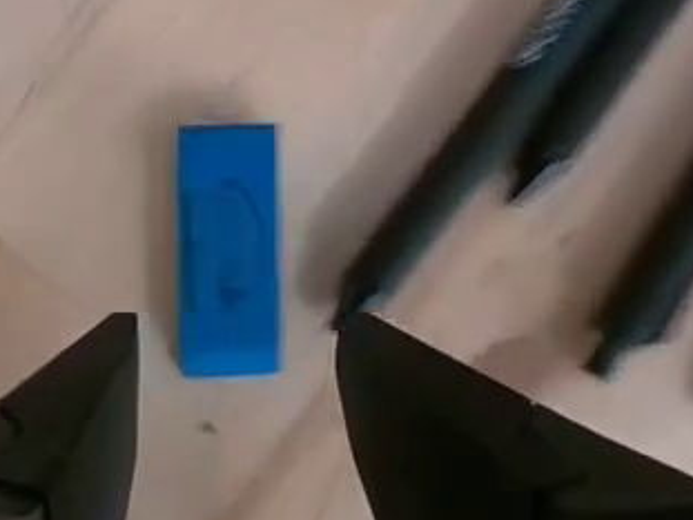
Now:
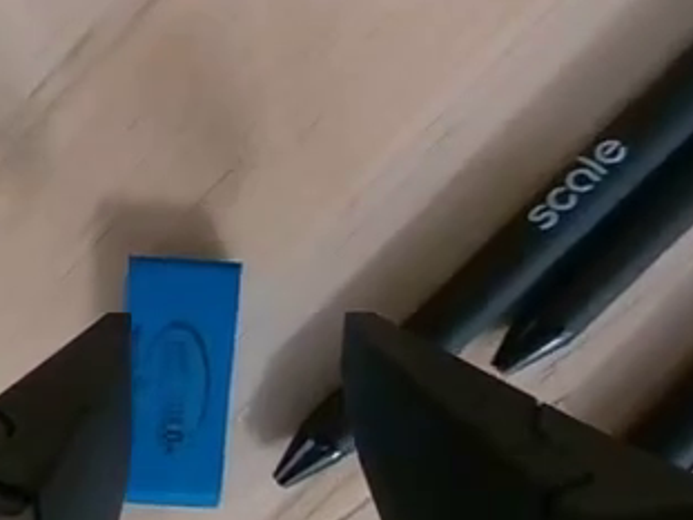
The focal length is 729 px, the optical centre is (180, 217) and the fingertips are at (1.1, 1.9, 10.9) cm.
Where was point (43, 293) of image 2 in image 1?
[103, 175]
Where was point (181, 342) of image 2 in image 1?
[232, 199]
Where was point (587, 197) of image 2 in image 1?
[563, 35]
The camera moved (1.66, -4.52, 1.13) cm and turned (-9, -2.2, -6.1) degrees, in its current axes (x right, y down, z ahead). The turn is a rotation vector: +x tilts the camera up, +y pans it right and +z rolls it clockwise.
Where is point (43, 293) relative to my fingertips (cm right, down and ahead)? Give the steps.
In image 1: (103, 175)
Lens distortion: small
Without the rotation = (103, 175) rotated by (9, 2.2, 6.1) degrees = (141, 52)
Parallax in y = 52 - 293 = -241 px
Pixels from centre = 52 - 217 = -165 px
Depth = (focal length * move down - pixels from centre * move ahead) / parallax = (729 * (-4.52) - (-165) * 1.13) / (-241) = (-3295.08 - (-186.45)) / (-241) = -3108.63 / (-241) = 12.9 cm
Right of the camera = (x - centre x) * depth / focal length = (43 - 180) * 12.9 / 729 = -2.4 cm
Down from the camera = (y - centre y) * depth / focal length = (293 - 217) * 12.9 / 729 = 1.3 cm
From the fingertips = (right, down, depth) - fingertips = (-2.4, 1.3, 12.9) - (1.1, 1.9, 10.9) = (-3.5, -0.6, 2.0) cm
Is that point where the fingertips would close? no
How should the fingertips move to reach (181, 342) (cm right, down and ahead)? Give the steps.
In image 1: (232, 199)
Lens distortion: small
Without the rotation = (232, 199) rotated by (9, 2.2, 6.1) degrees = (269, 90)
Parallax in y = 90 - 342 = -252 px
Pixels from centre = 90 - 217 = -127 px
Depth = (focal length * move down - pixels from centre * move ahead) / parallax = (729 * (-4.52) - (-127) * 1.13) / (-252) = (-3295.08 - (-143.51)) / (-252) = -3151.57 / (-252) = 12.5 cm
Right of the camera = (x - centre x) * depth / focal length = (181 - 180) * 12.5 / 729 = 0.0 cm
Down from the camera = (y - centre y) * depth / focal length = (342 - 217) * 12.5 / 729 = 2.1 cm
From the fingertips = (right, down, depth) - fingertips = (0.0, 2.1, 12.5) - (1.1, 1.9, 10.9) = (-1.1, 0.2, 1.6) cm
Is that point where the fingertips would close? maybe
